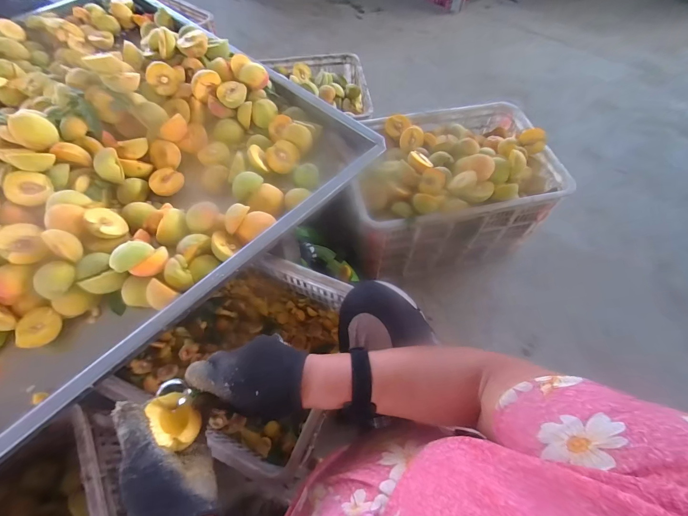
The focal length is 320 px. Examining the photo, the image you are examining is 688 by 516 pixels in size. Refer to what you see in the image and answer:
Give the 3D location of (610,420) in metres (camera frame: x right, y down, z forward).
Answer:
(0.180, 0.110, 0.214)

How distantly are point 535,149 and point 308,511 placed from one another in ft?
3.050

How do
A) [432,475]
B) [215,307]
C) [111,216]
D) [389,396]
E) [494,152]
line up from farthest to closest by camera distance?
[494,152] → [215,307] → [111,216] → [389,396] → [432,475]

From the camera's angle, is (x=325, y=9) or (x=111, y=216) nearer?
(x=111, y=216)

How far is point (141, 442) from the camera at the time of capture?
0.301 metres

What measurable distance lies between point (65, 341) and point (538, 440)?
61.9cm

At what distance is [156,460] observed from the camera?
0.954ft

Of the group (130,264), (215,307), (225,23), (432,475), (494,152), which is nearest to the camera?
(432,475)

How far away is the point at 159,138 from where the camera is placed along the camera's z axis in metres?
0.620

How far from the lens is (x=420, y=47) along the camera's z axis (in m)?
1.663

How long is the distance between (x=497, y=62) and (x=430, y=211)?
1346 millimetres

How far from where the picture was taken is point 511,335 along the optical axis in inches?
34.38

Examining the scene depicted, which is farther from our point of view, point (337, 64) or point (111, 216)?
point (337, 64)

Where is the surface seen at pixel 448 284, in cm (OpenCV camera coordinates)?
(29.2, 7.4, 89.1)

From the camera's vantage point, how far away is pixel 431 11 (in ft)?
6.003

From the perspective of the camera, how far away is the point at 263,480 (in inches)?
18.73

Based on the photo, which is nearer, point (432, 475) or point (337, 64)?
point (432, 475)

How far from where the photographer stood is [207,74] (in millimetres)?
630

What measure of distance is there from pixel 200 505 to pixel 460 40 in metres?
2.143

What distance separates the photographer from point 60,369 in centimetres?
47.5

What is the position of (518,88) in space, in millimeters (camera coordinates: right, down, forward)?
(812, -788, 1475)

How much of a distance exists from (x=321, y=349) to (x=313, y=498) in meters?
0.398

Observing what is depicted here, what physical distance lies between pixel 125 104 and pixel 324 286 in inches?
20.73
